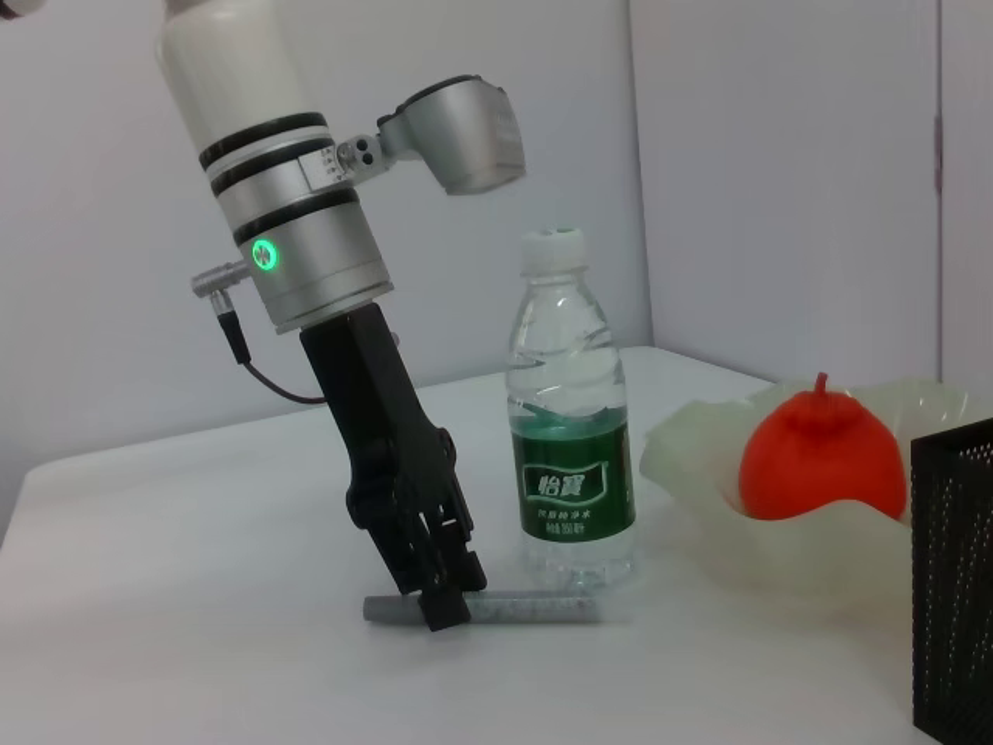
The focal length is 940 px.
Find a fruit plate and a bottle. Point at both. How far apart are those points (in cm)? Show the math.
Fruit plate: pixel (840, 551), depth ≈ 40.7 cm
Bottle: pixel (567, 395), depth ≈ 44.5 cm
Gap across the image ≈ 13.3 cm
Depth gap = 44.5 - 40.7 = 3.8 cm
Total distance = √(gap across the image² + depth gap²) = √(13.3² + 3.8²) = 13.8 cm
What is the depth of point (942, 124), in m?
0.59
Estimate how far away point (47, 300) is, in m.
0.79
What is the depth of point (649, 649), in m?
0.42
